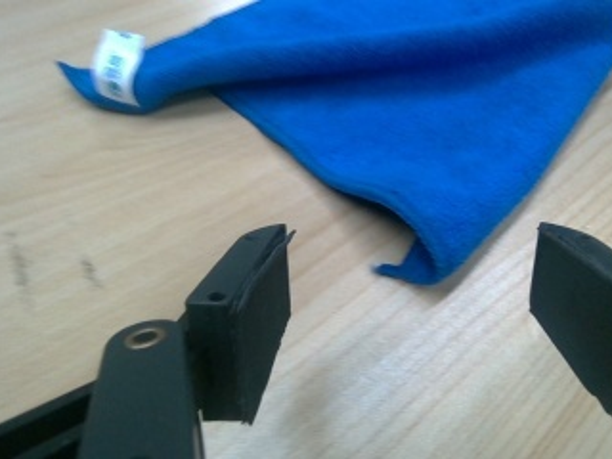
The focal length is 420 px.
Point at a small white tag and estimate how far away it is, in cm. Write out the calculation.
Pixel: (121, 48)
Opposite edges: (112, 97), (121, 33)
Apparent size = √((121 - 112)² + (97 - 33)²) = 65 px
Real size ≈ 3.1 cm
Depth = focal length × real size / apparent size = 420 × 3.1 / 65 = 20.0 cm
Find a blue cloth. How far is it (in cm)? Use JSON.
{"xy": [421, 96], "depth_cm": 21.0}
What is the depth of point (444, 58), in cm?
21.0
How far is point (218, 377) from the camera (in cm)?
6.9
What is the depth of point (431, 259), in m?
0.15
